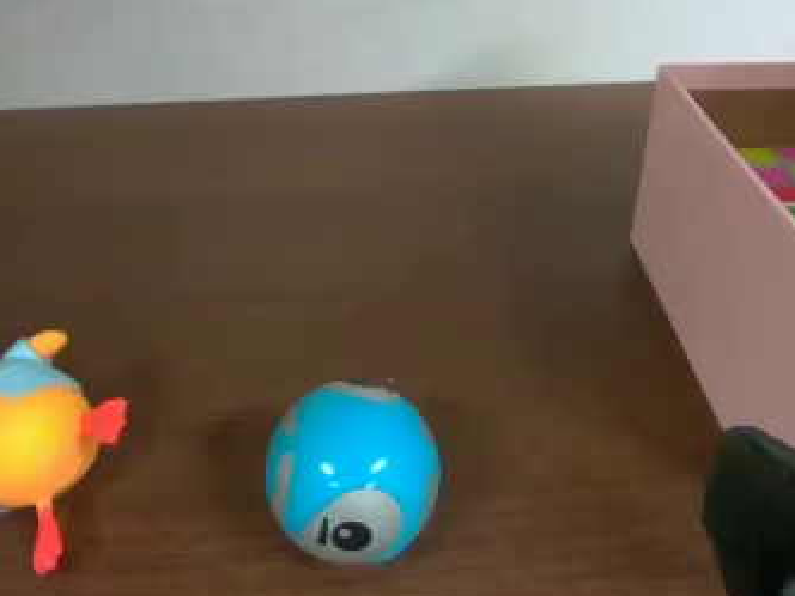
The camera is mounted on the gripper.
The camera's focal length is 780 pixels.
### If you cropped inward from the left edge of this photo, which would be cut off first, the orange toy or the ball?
The orange toy

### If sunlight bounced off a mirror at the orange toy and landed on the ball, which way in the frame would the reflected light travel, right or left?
Right

